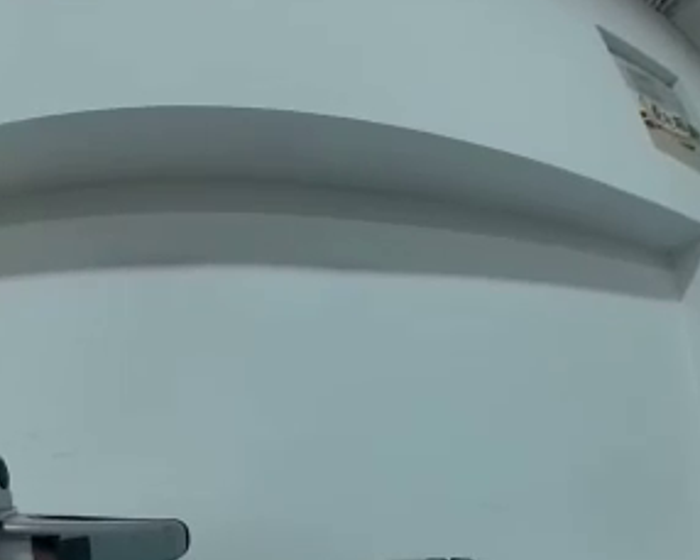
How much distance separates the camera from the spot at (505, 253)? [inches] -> 27.1
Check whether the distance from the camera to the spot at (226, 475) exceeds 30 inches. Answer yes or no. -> no
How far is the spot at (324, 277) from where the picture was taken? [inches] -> 23.6
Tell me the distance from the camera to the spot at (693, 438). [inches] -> 23.3
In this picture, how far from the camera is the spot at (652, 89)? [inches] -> 37.9
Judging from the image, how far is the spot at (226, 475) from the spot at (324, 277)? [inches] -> 12.7
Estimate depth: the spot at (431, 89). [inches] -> 23.2
